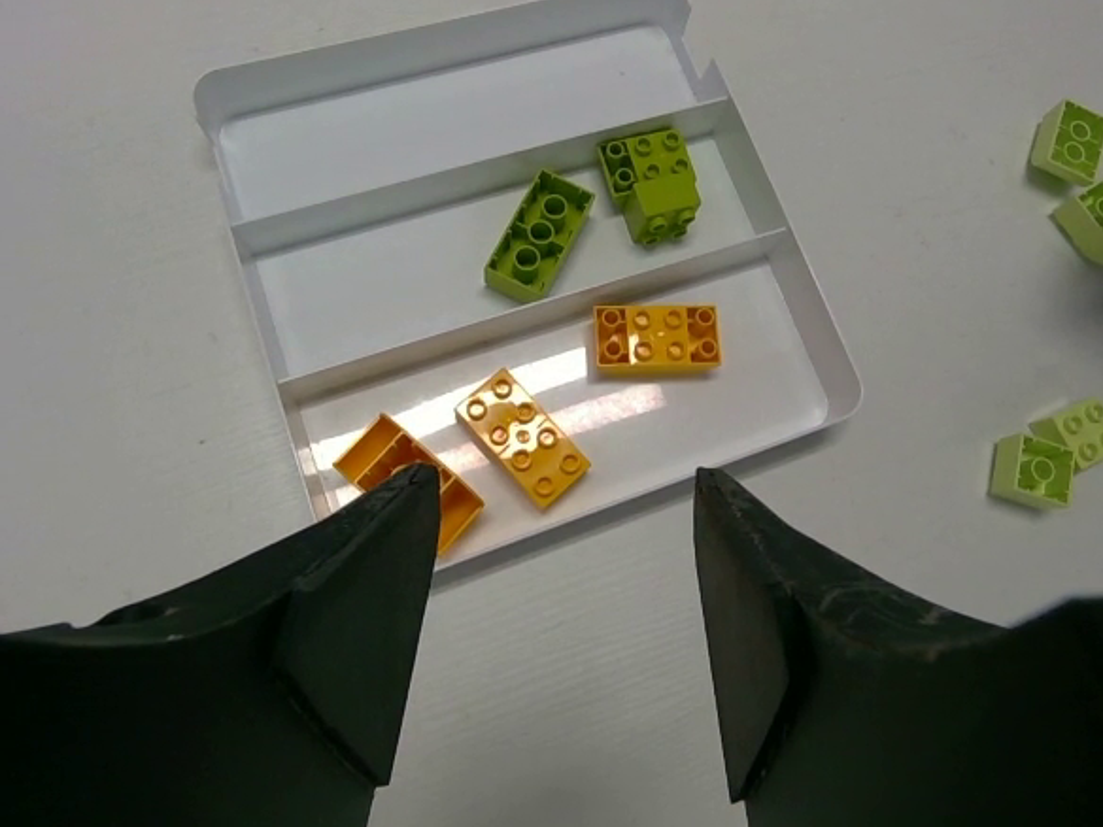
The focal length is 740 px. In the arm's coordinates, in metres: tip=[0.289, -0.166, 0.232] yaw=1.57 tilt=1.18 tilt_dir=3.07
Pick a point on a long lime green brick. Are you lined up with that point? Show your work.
Long lime green brick: pixel (1102, 221)
Where the gripper would land if lowered straight down: (507, 562)
Offset right in the image ≈ 0.338 m
Offset up in the image ≈ 0.199 m
Image right, in the arm's axes = (cos(yaw), sin(yaw)) = (cos(1.57), sin(1.57)) = (0.001, 1.000)
Image up, in the arm's axes = (-sin(yaw), cos(yaw)) = (-1.000, 0.001)
Move = offset right × image right + offset up × image up = 0.338 × (0.001, 1.000) + 0.199 × (-1.000, 0.001) = (-0.199, 0.338) m
New position = tip + move = (0.289, -0.166) + (-0.199, 0.338) = (0.090, 0.172) m
Length of the move = √((-0.199)² + 0.338²) = 0.392 m
Lined up (within 0.02 m)? 0.392 ≥ 0.02, so no
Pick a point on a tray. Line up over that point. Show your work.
Tray: pixel (380, 157)
Where the gripper would land if lowered straight down: (507, 562)
Offset right in the image ≈ -0.076 m
Offset up in the image ≈ 0.209 m
Image right, in the arm's axes = (cos(yaw), sin(yaw)) = (cos(1.57), sin(1.57)) = (0.001, 1.000)
Image up, in the arm's axes = (-sin(yaw), cos(yaw)) = (-1.000, 0.001)
Move = offset right × image right + offset up × image up = -0.076 × (0.001, 1.000) + 0.209 × (-1.000, 0.001) = (-0.209, -0.076) m
New position = tip + move = (0.289, -0.166) + (-0.209, -0.076) = (0.080, -0.242) m
Length of the move = √((-0.209)² + (-0.076)²) = 0.222 m
Lined up before the move (within 0.02 m)? 0.222 ≥ 0.02, so no
